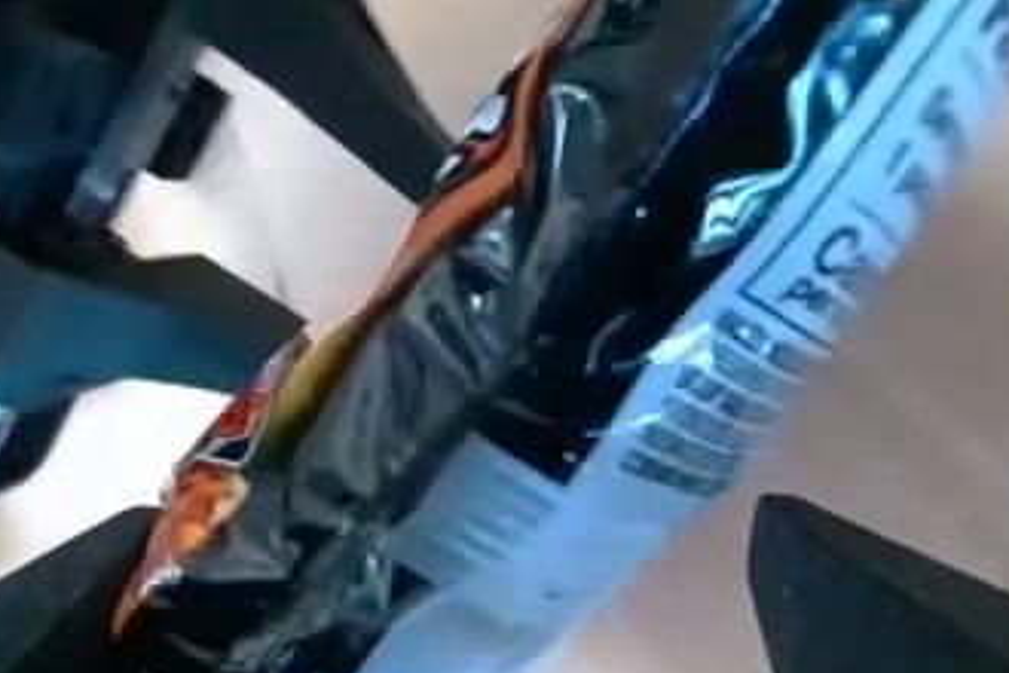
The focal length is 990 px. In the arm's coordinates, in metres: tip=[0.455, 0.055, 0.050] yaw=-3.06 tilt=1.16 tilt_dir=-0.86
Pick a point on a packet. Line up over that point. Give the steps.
Packet: pixel (472, 454)
Where the gripper would land: (741, 612)
Offset right in the image ≈ 0.028 m (measured in the arm's xy plane; from this camera angle, the point appears left of the landing spot)
Offset up in the image ≈ -0.004 m
Image right, in the arm's axes = (cos(yaw), sin(yaw)) = (cos(-3.06), sin(-3.06)) = (-0.997, -0.082)
Image up, in the arm's axes = (-sin(yaw), cos(yaw)) = (0.082, -0.997)
Move = offset right × image right + offset up × image up = 0.028 × (-0.997, -0.082) + (-0.004) × (0.082, -0.997) = (-0.028, 0.002) m
Goal = tip + move = (0.455, 0.055) + (-0.028, 0.002) = (0.427, 0.057) m
Length of the move = √((-0.028)² + 0.002²) = 0.028 m
Lined up already (within 0.02 m)? 0.028 ≥ 0.02, so no
